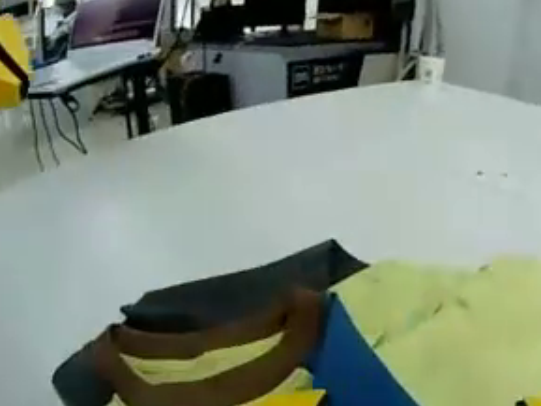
How much more depth does the spot at <414, 92> have than the garment seen at <407, 388>, in millimetres?
733
What's the depth of the spot at <433, 10> in this frame, in millimetres?
2292
Can you see whether the spot at <511, 225> or the spot at <367, 319> is farther from the camera?
spot at <511, 225>
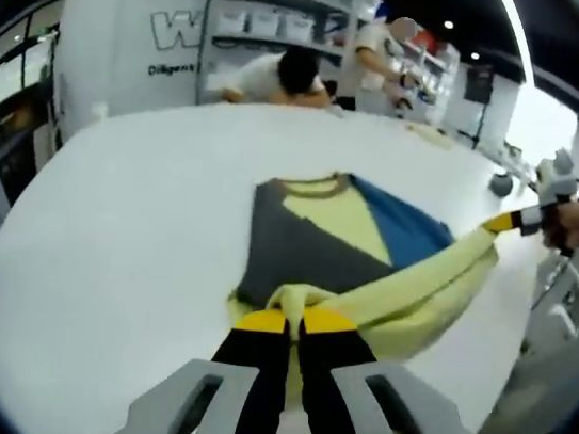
How much more depth does the blue sleeve seen at <404, 231> have than the grey sleeve seen at <298, 256>, in millimetres?
63
What's the depth of the white table seen at <116, 229> in this frame, in millimetres?
234
Can you see whether the spot at <326, 205> or the spot at <289, 14> is farther from the camera?
spot at <289, 14>
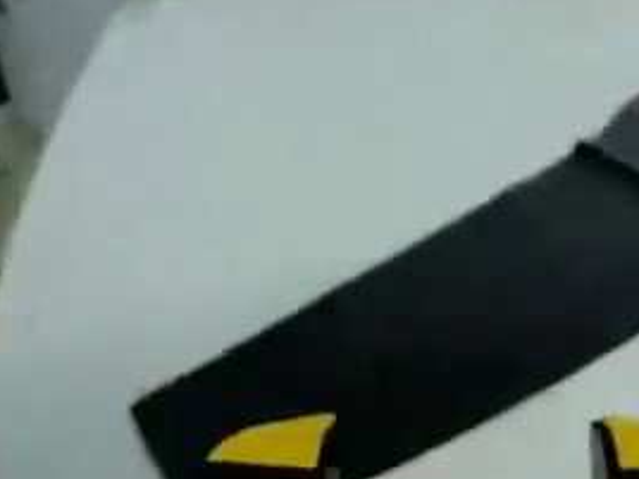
How much more depth does the white table seen at <306, 106> have than the spot at <122, 430>, in millimetres?
173
What's the depth of the spot at <480, 296> in this frame, in millimetres?
241
Can you see whether the spot at <284, 168> or the spot at <513, 32> is farther from the camera?
spot at <513, 32>
